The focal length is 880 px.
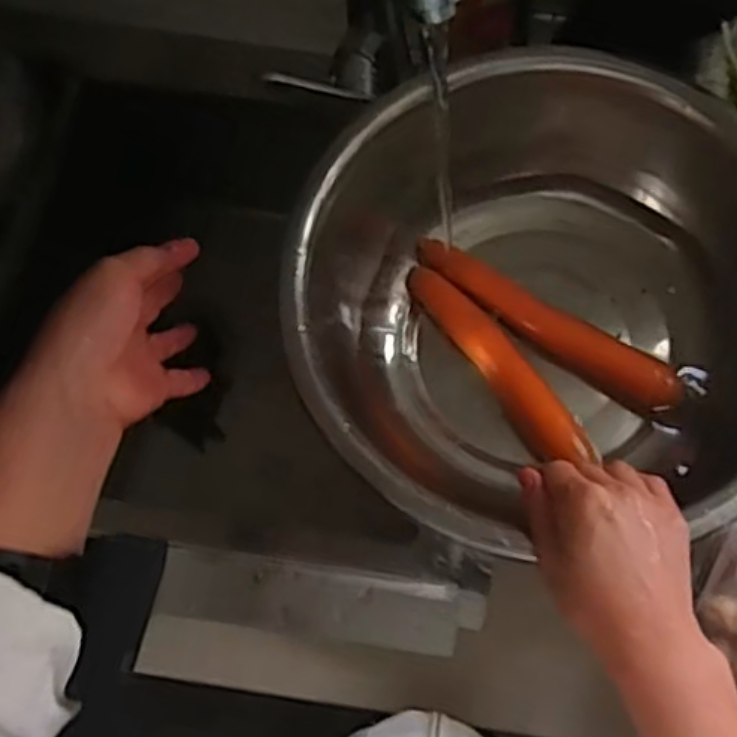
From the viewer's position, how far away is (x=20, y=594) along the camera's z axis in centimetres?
38.3

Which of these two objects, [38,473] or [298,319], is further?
[298,319]

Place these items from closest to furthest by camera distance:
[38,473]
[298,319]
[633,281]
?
1. [38,473]
2. [298,319]
3. [633,281]

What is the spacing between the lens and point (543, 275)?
0.654m

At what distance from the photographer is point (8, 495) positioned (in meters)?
0.410

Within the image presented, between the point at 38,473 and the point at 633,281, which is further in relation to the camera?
the point at 633,281

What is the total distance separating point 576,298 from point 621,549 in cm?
26.0

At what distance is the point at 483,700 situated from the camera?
1.920ft

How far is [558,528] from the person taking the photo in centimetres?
46.4

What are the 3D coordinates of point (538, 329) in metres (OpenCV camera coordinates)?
(0.128, -0.029, 0.639)

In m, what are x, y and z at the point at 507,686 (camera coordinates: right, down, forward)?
(0.095, 0.212, 0.585)

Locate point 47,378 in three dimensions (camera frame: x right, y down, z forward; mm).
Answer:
(-144, 4, 426)

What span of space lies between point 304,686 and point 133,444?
0.465 metres

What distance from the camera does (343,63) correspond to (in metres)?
0.665

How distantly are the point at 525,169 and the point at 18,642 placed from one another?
1.426ft

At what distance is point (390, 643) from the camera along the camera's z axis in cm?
60.0

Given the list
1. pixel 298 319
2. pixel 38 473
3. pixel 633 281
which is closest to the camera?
pixel 38 473

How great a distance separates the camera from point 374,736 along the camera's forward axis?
1.647 ft

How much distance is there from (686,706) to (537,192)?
37.1cm

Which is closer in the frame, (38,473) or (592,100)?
(38,473)

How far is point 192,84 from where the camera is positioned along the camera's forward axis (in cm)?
87.1

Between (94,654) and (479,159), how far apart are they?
15.95 inches

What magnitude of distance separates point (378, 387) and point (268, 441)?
219 millimetres
